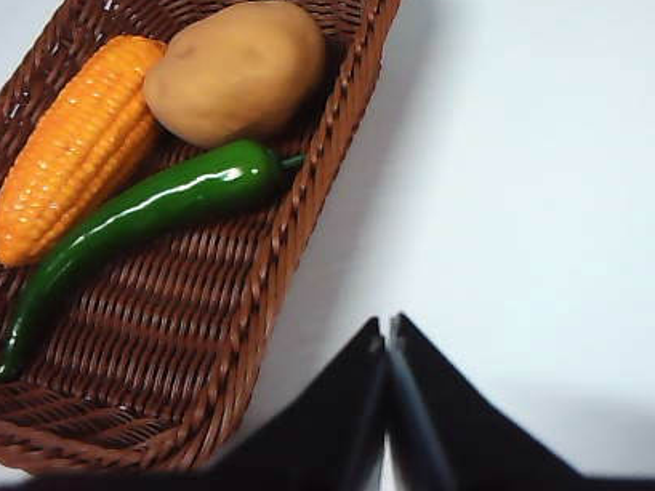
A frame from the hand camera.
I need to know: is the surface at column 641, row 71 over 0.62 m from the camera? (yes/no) no
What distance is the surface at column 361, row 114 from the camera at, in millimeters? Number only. 374
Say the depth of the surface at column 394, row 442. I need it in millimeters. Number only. 118
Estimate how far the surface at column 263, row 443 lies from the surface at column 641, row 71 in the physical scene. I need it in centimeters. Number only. 32.7
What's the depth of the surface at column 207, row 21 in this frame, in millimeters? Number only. 344
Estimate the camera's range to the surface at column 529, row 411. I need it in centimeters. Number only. 28.3
